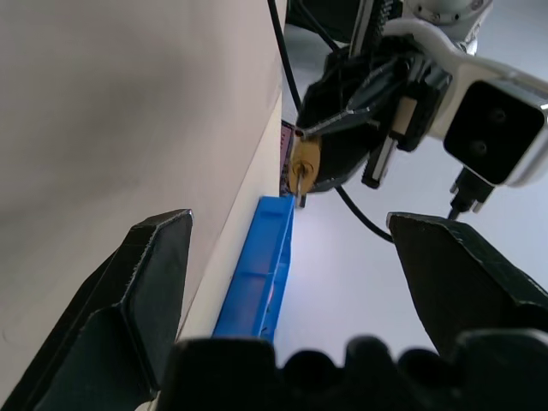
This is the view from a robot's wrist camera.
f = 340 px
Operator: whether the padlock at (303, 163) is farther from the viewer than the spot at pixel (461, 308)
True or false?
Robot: True.
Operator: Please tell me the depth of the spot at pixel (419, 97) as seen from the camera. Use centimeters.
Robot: Maybe 14.9 centimeters.
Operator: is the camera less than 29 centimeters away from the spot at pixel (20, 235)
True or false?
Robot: True.
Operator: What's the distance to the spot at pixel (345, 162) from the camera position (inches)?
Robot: The spot at pixel (345, 162) sits about 6.2 inches away.
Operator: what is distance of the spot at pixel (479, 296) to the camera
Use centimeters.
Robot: Estimated at 6.4 centimeters.
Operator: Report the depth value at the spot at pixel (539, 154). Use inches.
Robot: Close to 5.7 inches.
